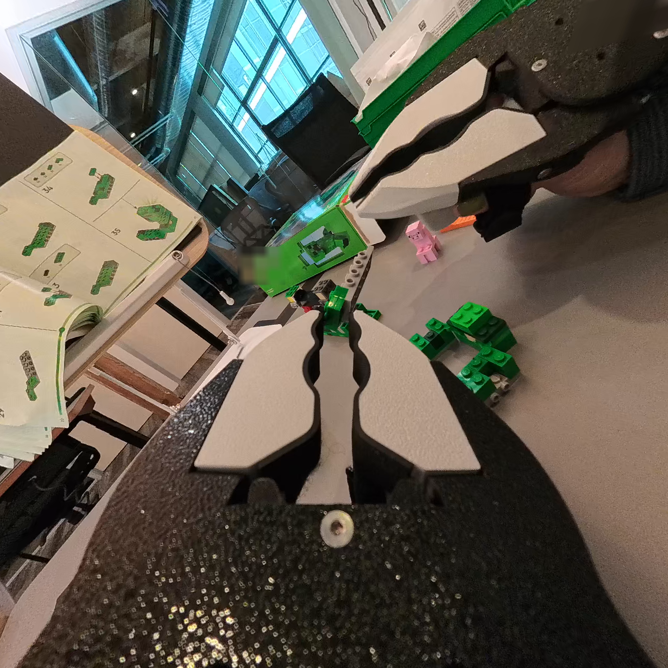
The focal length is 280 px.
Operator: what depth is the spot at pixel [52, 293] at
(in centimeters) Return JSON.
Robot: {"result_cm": 27.6}
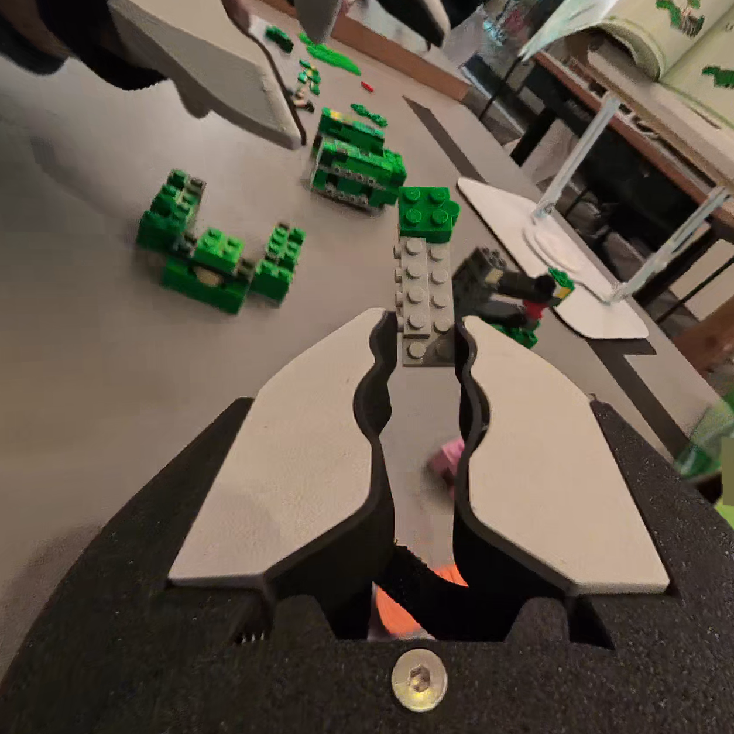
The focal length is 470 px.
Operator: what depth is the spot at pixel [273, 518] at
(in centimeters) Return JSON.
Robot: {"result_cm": 7.3}
